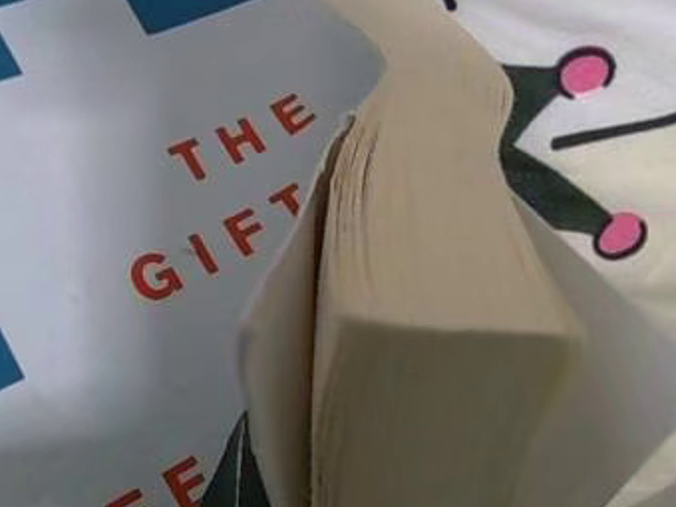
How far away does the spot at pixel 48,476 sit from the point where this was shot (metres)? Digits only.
0.109

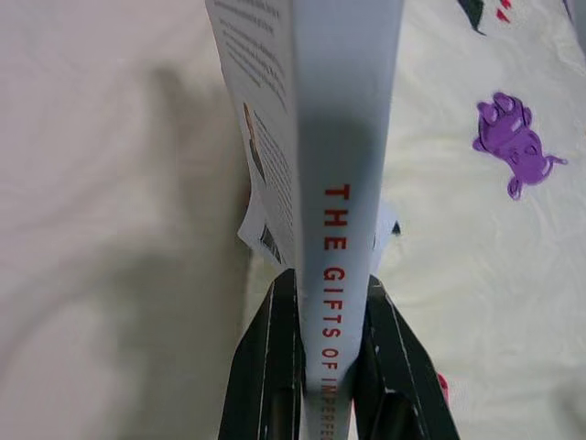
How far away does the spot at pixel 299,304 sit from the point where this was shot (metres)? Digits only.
0.069

